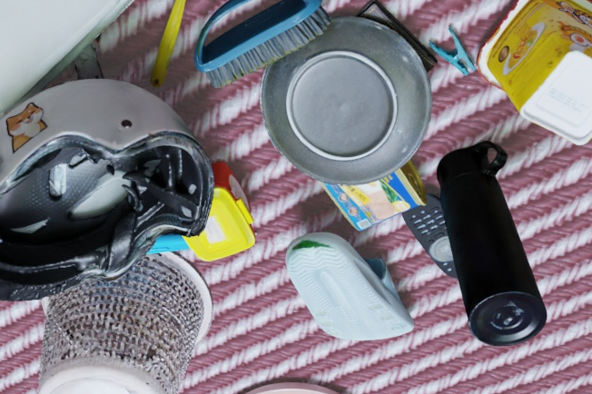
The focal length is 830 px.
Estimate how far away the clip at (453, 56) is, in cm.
84.5
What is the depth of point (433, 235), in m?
0.961
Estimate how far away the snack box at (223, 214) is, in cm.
94.1
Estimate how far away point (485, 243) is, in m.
0.795
